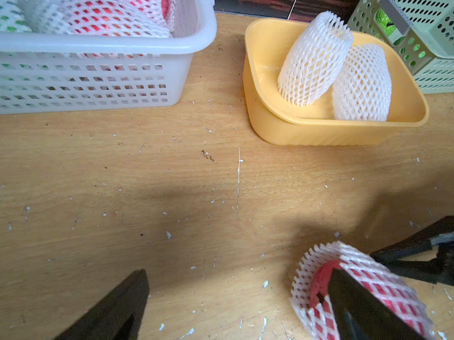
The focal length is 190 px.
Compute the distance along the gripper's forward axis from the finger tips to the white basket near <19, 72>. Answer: About 0.103 m
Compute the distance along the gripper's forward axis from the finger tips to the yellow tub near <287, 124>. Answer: About 0.140 m
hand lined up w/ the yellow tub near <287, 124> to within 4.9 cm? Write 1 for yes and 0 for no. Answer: 0
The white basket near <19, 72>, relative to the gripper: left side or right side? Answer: Left
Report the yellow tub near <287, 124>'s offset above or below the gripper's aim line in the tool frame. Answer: Up by 0.039 m
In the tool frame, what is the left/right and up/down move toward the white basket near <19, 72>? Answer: Left by 0.168 m, then up by 0.086 m
